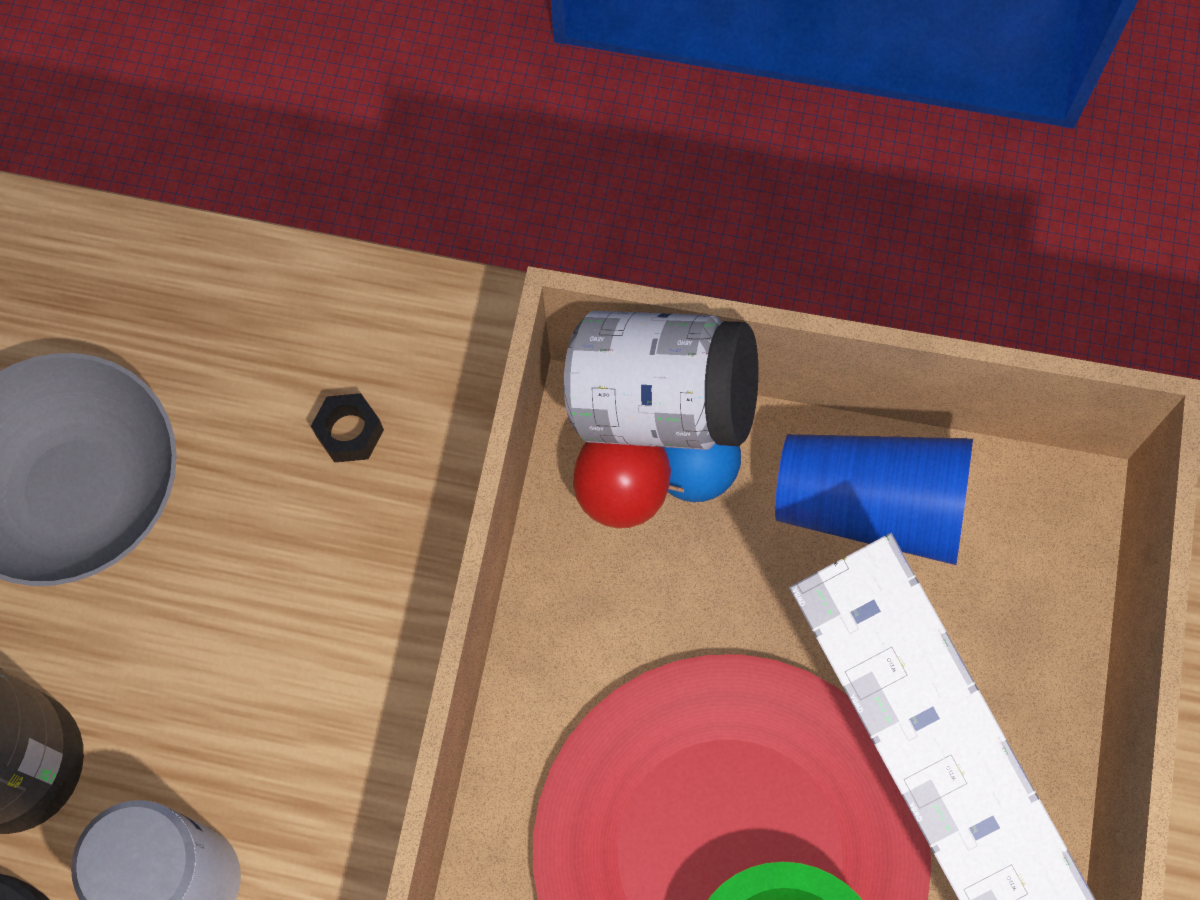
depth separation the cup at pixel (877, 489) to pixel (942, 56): 44 inches
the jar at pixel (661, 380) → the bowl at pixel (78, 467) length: 16 inches
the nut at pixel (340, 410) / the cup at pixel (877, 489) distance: 14 inches
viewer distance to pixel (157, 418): 42 inches
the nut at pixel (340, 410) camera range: 43 inches
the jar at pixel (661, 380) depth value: 37 inches
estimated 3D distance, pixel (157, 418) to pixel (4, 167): 45 inches
